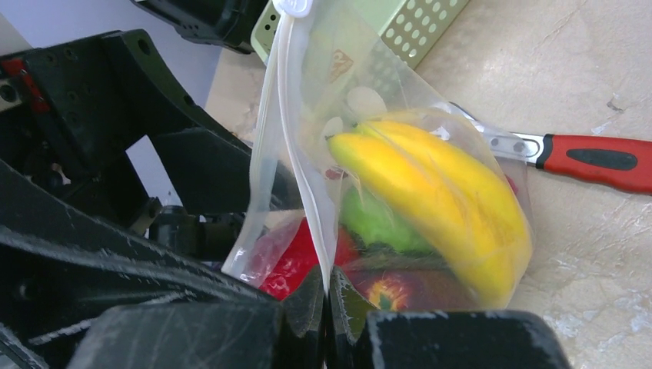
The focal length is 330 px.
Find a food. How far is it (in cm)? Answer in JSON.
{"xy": [367, 217], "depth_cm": 19.6}
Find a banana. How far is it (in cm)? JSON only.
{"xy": [449, 218], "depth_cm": 18.4}
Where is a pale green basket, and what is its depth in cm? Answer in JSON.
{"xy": [410, 22], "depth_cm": 31.5}
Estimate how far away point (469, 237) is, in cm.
18.8
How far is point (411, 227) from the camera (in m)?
0.192
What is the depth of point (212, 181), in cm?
18.3
